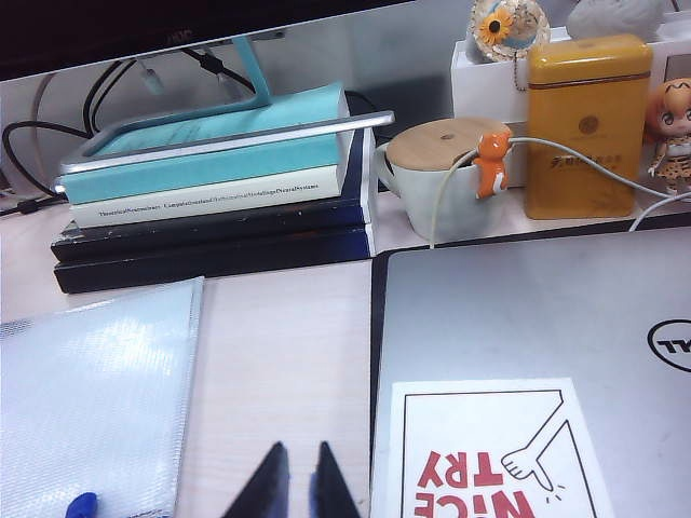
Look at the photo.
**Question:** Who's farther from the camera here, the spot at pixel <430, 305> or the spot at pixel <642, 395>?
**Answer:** The spot at pixel <430, 305>

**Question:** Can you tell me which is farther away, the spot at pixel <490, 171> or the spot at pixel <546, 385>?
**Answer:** The spot at pixel <490, 171>

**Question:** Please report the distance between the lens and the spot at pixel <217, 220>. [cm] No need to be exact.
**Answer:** Roughly 43 cm

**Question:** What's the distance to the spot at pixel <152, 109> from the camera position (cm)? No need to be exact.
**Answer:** Roughly 59 cm

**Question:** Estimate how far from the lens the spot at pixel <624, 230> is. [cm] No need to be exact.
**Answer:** Roughly 38 cm

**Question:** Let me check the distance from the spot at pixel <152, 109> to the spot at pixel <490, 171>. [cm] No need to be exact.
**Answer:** Roughly 43 cm

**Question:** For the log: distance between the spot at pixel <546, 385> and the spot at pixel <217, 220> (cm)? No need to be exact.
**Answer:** Roughly 30 cm

